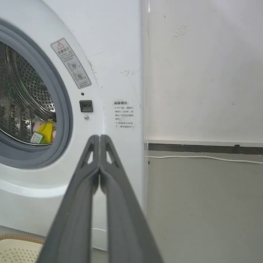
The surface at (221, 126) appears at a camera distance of 33.8 in.
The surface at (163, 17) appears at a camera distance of 26.9 in.
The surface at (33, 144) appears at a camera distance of 18.8 in.
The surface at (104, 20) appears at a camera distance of 8.7 in.
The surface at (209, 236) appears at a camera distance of 23.6 in.
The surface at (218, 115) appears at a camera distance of 33.0 in.
